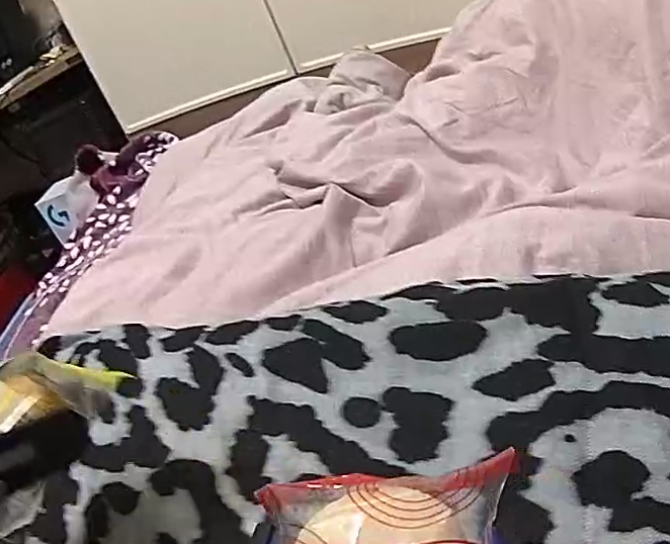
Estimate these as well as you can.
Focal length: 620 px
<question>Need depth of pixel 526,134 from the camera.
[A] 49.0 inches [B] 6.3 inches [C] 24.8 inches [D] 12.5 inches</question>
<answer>[C] 24.8 inches</answer>
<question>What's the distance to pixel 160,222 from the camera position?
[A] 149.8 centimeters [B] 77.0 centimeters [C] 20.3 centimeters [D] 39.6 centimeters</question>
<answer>[B] 77.0 centimeters</answer>
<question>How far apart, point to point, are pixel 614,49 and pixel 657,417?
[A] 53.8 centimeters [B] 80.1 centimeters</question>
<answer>[A] 53.8 centimeters</answer>
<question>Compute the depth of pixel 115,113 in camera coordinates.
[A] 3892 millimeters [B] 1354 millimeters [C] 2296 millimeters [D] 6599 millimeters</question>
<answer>[B] 1354 millimeters</answer>
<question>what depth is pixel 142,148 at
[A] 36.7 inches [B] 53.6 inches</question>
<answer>[B] 53.6 inches</answer>
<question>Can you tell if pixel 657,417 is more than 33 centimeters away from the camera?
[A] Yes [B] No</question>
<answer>[B] No</answer>
